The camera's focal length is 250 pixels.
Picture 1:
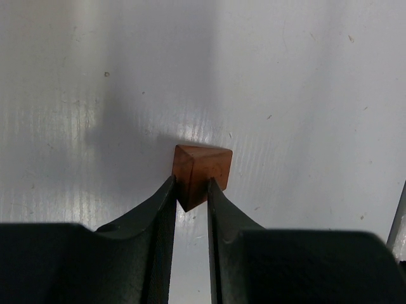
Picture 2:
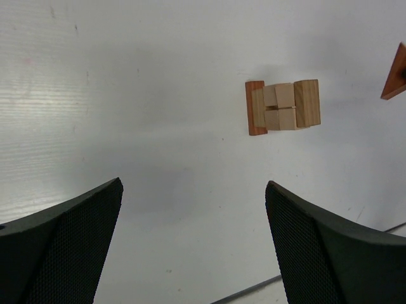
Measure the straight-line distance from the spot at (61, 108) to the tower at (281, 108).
28.8 cm
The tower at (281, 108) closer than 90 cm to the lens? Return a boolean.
True
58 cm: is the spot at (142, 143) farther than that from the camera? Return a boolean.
False
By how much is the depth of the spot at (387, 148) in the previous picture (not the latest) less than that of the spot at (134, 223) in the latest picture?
12.8 cm
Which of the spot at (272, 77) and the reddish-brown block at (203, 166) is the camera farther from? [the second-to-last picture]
The spot at (272, 77)
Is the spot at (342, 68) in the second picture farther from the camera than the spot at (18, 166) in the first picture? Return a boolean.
True
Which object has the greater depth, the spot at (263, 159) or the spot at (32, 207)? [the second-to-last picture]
The spot at (263, 159)
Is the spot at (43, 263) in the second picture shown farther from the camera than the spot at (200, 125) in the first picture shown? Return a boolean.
False
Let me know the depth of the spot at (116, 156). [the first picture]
15.3 cm
